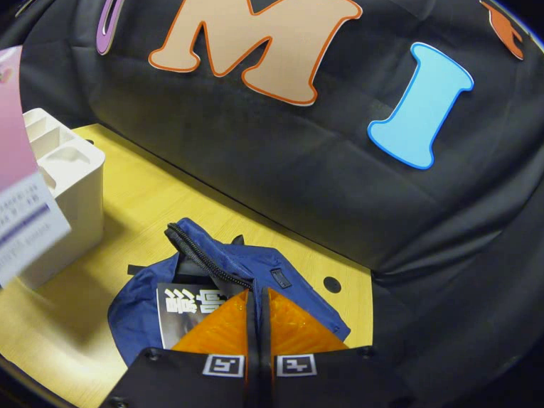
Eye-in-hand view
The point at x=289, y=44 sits 11.6 inches from the camera.
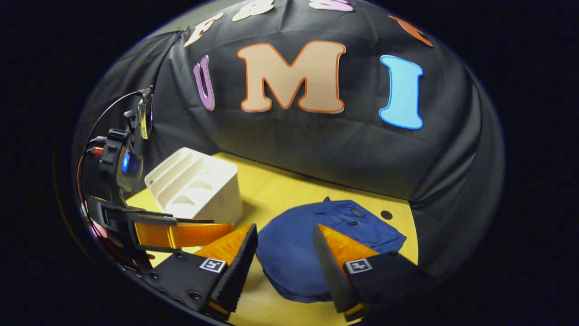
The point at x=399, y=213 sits 16.3 inches from the camera.
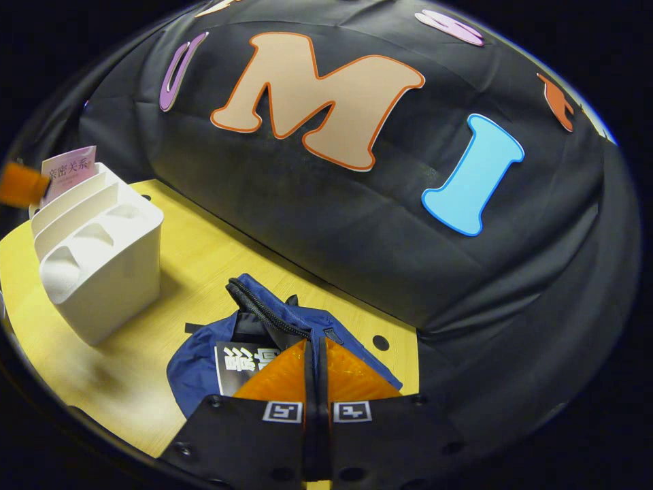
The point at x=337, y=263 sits 19.8 inches from the camera.
